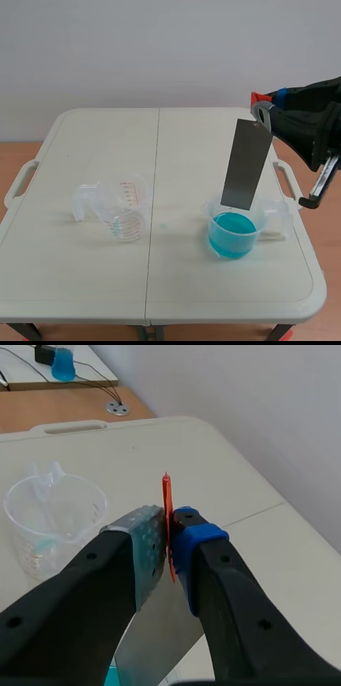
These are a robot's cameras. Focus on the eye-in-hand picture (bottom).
### Teleop here, how wide is the blue vessel @ (62, 365) so I can set the jaws? Use cm. A rough figure will do. Answer in JSON.
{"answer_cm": 6}

### Actual length of the blue vessel @ (62, 365), please. Use cm. A rough figure will do. Answer in JSON.
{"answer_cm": 9}

### the depth at the orange handle @ (168, 522)? Use cm. A rough figure will do. Answer in JSON.
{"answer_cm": 13}

### What is the true 3D distance from the blue vessel @ (62, 365) to the orange handle @ (168, 522)? Use cm. A rough figure will do. Answer in JSON.
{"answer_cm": 105}

